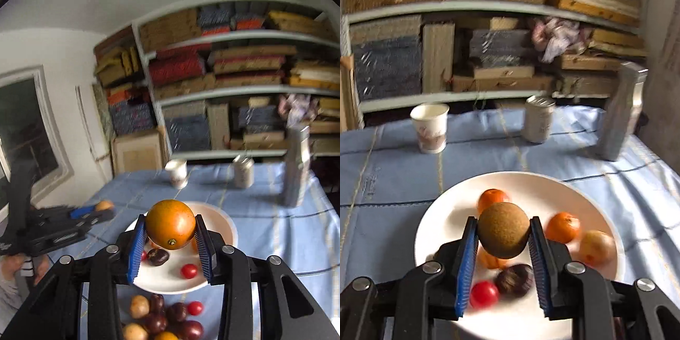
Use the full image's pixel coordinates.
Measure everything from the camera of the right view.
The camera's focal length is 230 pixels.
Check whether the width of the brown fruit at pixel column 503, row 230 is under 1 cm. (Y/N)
N
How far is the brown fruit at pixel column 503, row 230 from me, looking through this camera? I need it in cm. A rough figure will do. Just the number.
11
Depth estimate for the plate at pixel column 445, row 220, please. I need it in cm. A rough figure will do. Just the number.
30
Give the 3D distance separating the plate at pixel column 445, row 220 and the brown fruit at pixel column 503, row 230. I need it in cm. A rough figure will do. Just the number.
22
